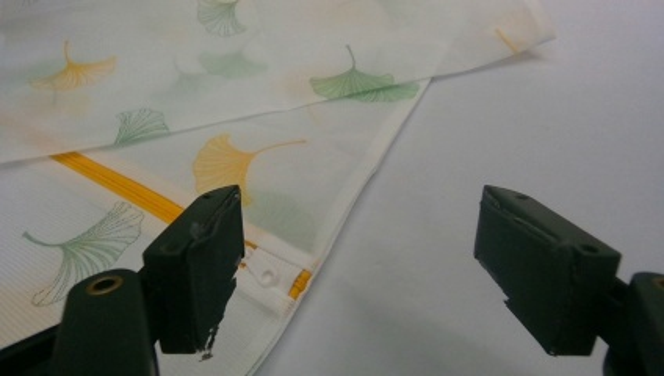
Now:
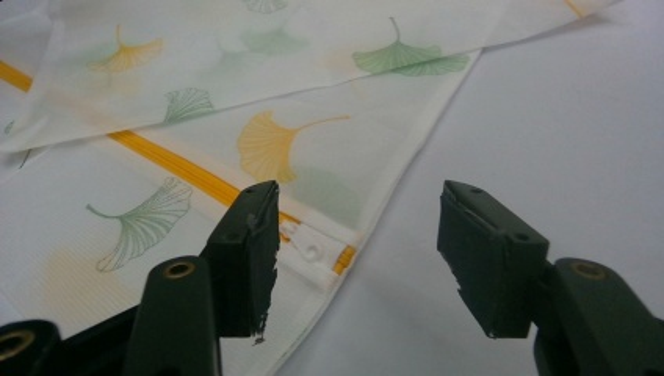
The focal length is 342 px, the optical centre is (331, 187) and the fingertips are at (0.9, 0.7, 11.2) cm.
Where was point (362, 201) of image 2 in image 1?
[318, 225]
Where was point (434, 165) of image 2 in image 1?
[388, 188]
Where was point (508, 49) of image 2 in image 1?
[454, 79]
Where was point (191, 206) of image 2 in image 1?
[142, 231]
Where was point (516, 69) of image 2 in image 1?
[461, 98]
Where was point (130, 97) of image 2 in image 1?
[78, 117]
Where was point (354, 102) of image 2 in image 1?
[311, 127]
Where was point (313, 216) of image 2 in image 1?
[269, 241]
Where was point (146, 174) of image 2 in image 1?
[94, 199]
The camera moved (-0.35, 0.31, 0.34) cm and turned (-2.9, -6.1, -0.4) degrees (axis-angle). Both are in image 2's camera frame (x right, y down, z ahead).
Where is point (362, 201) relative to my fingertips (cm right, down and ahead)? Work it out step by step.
In image 1: (318, 225)
Lens distortion: small
Without the rotation = (318, 225) rotated by (2.9, 6.1, 0.4) degrees = (354, 208)
Disparity in x = 354 - 362 = -8 px, too small to triangulate
Depth ≈ 16.1 cm
Right of the camera = (x - centre x) * depth / focal length = (362 - 331) * 16.1 / 342 = 1.5 cm
Down from the camera = (y - centre y) * depth / focal length = (201 - 187) * 16.1 / 342 = 0.7 cm
From the fingertips = (right, down, depth) - fingertips = (1.5, 0.7, 16.1) - (0.9, 0.7, 11.2) = (0.6, 0.0, 4.9) cm
Would closing now pinch that exact spot? no
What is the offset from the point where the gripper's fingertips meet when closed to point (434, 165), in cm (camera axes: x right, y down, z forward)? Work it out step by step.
In image 1: (388, 188)
Lens distortion: small
Without the rotation = (388, 188) rotated by (2.9, 6.1, 0.4) degrees = (426, 171)
Disparity in x = 426 - 434 = -8 px, too small to triangulate
Depth ≈ 16.9 cm
Right of the camera = (x - centre x) * depth / focal length = (434 - 331) * 16.9 / 342 = 5.1 cm
Down from the camera = (y - centre y) * depth / focal length = (165 - 187) * 16.9 / 342 = -1.1 cm
From the fingertips = (right, down, depth) - fingertips = (5.1, -1.1, 16.9) - (0.9, 0.7, 11.2) = (4.2, -1.8, 5.7) cm
Would closing now pinch that exact spot? no
